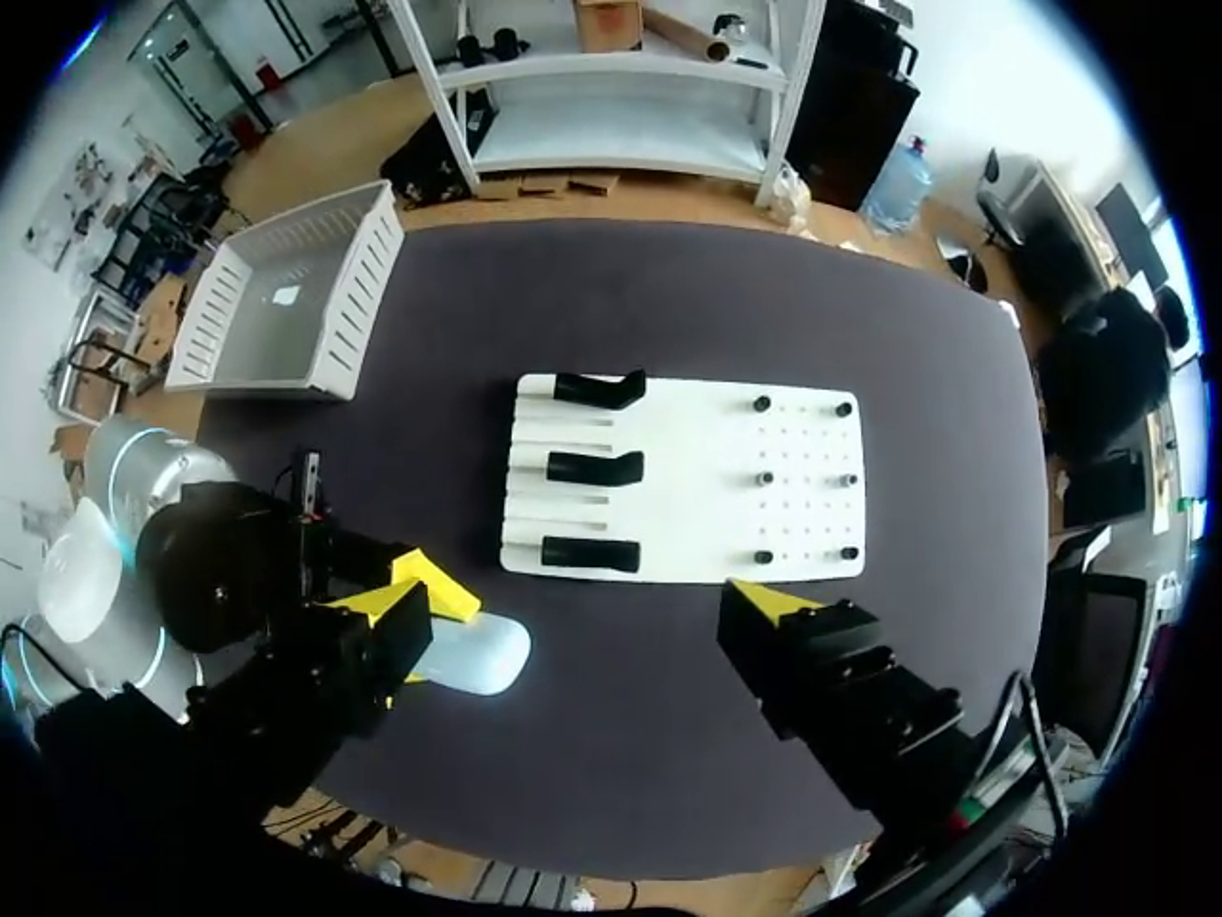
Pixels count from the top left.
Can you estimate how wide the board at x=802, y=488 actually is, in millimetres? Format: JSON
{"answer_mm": 158}
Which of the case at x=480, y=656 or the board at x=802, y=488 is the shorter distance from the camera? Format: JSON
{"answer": "case"}
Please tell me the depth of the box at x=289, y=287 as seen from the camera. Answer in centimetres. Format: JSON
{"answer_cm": 40.1}
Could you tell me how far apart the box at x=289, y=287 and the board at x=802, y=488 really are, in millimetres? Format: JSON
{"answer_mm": 632}
